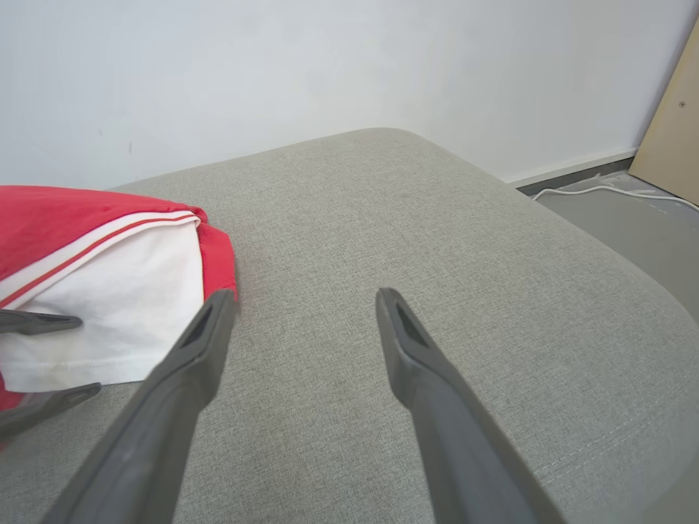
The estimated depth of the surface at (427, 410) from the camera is 7.5 cm.
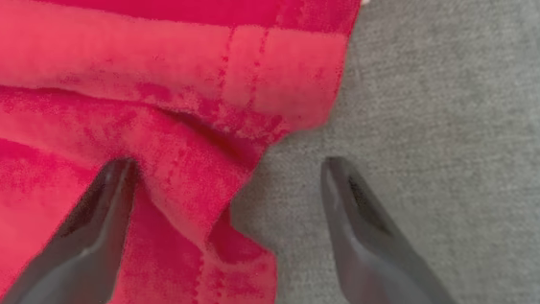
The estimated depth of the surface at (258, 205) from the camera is 10.6 cm.
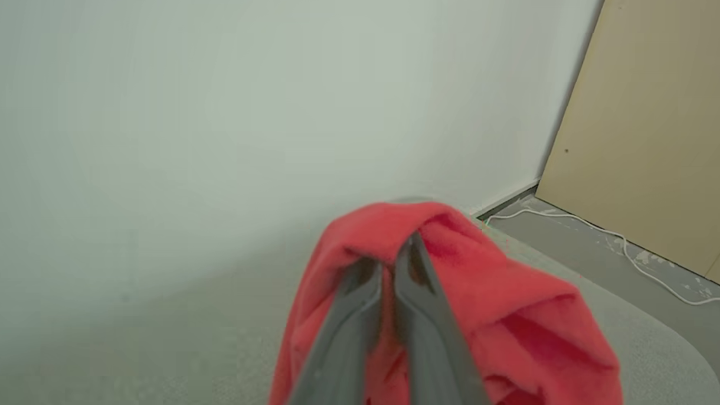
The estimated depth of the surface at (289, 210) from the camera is 61.6 cm.
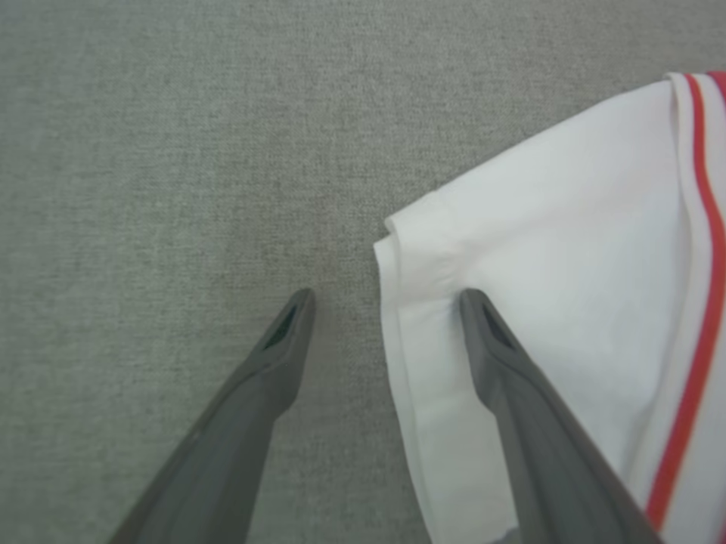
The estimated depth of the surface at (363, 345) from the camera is 10.1 cm.
